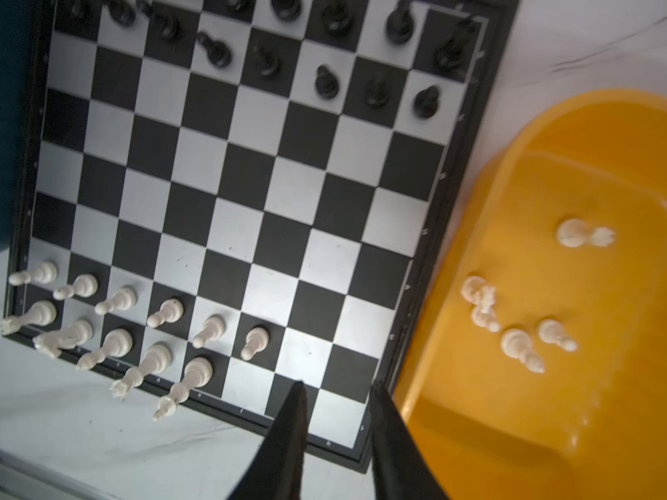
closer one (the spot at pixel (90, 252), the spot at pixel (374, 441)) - The spot at pixel (374, 441).
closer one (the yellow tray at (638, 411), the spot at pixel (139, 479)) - The yellow tray at (638, 411).
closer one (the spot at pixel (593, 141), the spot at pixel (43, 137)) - The spot at pixel (593, 141).
